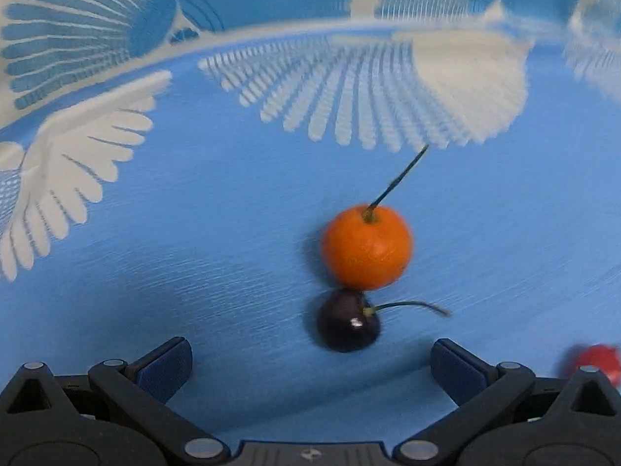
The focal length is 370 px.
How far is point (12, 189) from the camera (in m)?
0.188
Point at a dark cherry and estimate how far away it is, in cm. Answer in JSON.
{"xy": [349, 325], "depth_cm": 14.4}
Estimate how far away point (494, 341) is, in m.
0.155
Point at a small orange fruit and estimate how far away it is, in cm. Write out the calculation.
Location: (366, 247)
Edges: (333, 275), (402, 218)
Span in pixels = √((402 - 333)² + (275 - 218)²) = 89 px
Physical span ≈ 3.7 cm
Depth = focal length × physical span / span in pixels = 370 × 3.7 / 89 = 15.4 cm
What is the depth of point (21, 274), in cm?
16.5
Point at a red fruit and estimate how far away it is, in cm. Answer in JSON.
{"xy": [601, 356], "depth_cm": 13.6}
